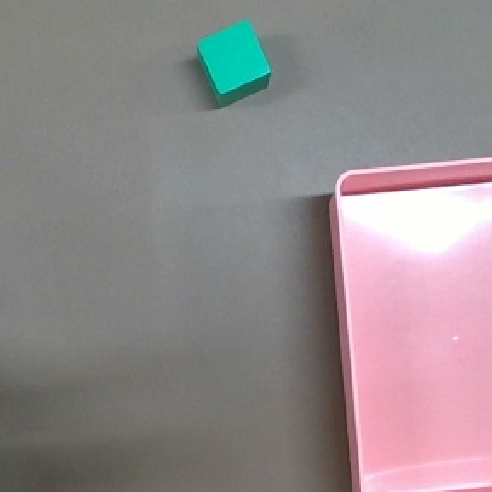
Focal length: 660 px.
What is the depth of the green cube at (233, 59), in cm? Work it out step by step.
Real span ≈ 5.5 cm
Opposite edges: (221, 31), (248, 94)
Apparent span = sqrt((248 - 221)^2 + (94 - 31)^2) = 69 px
Distance = focal length * real span / apparent span = 660 * 5.5 / 69 = 52.6 cm
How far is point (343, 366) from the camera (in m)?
0.639
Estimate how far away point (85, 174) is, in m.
0.611
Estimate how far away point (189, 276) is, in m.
0.624
